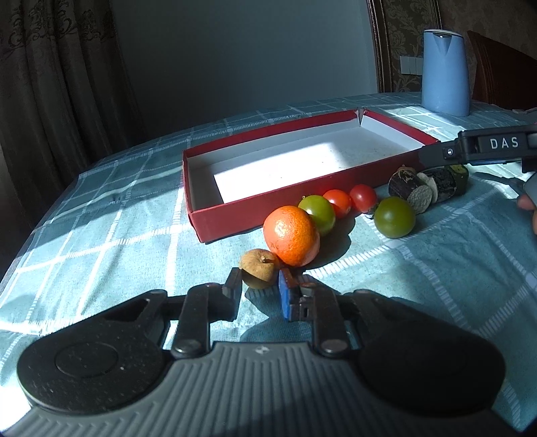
<question>With pixel rows counted downward from the top edge, which has the smaller row number, the orange at column 291, row 235 or the blue jug?
Options: the orange | the blue jug</question>
<answer>the blue jug</answer>
<question>To widen the gap between the orange at column 291, row 235 and the blue jug, which way in the picture should the orange at column 291, row 235 be slid, left or right?
Options: left | right</question>
<answer>left</answer>
<question>After turning this image a quarter turn counterclockwise, is the red cherry tomato at column 340, row 201 below or above the blue jug?
Options: above | below</question>
<answer>below</answer>
<question>If the photo were rotated 90 degrees clockwise, which would be further right: the blue jug or the orange at column 291, row 235?
Options: the orange | the blue jug</question>
<answer>the blue jug</answer>
<question>To get the blue jug sharp after focusing on the orange at column 291, row 235, would the focus have to move closer in?
Options: yes | no</question>
<answer>no</answer>
